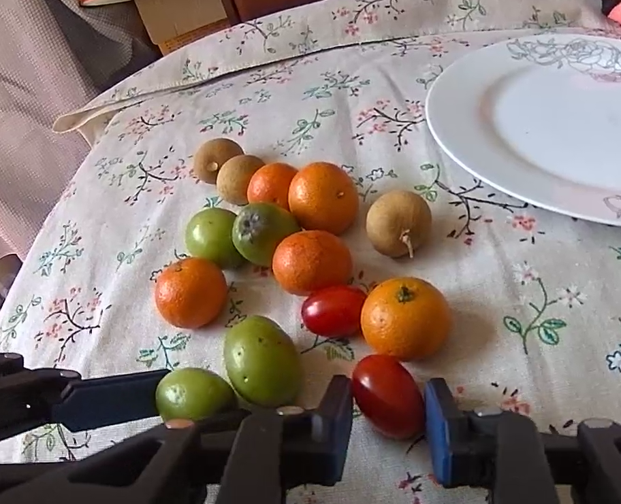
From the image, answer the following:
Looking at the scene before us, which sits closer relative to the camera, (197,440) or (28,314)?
(197,440)

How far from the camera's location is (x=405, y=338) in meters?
0.168

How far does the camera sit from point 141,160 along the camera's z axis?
36.1 centimetres

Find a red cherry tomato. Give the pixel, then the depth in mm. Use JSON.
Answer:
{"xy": [387, 405], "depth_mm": 141}

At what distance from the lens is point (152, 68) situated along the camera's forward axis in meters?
0.449

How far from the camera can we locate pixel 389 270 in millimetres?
216

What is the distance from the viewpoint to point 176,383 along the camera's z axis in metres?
0.177

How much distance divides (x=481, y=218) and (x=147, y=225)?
0.196m

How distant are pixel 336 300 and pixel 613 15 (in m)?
0.341

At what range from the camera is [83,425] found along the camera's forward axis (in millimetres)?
163

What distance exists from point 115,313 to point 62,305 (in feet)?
0.171

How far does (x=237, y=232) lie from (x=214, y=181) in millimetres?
89

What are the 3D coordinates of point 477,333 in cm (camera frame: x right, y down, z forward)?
(6.1, 3.0, 17.9)

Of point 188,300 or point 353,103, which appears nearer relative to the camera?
point 188,300

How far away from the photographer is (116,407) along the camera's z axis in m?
0.173

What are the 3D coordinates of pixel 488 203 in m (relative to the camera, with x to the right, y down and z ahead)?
(0.082, -0.023, 0.225)

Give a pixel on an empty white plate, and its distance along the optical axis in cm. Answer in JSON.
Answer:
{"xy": [600, 139], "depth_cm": 23.3}

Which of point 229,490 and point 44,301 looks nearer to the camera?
point 229,490

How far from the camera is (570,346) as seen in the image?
162 millimetres

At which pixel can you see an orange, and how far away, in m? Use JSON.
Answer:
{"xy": [406, 317], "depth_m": 0.168}
